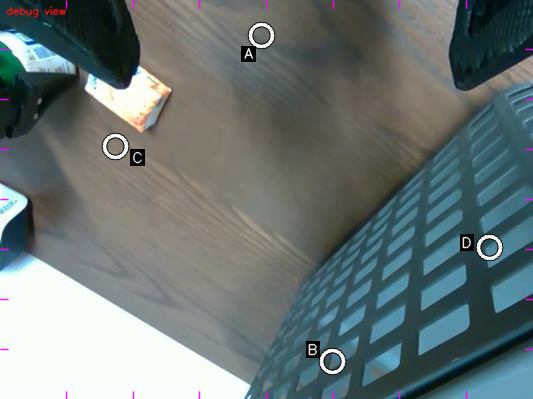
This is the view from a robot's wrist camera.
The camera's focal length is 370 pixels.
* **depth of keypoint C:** 46 cm
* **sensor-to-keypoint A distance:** 33 cm
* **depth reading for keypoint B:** 22 cm
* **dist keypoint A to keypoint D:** 27 cm
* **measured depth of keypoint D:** 14 cm
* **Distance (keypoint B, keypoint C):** 36 cm
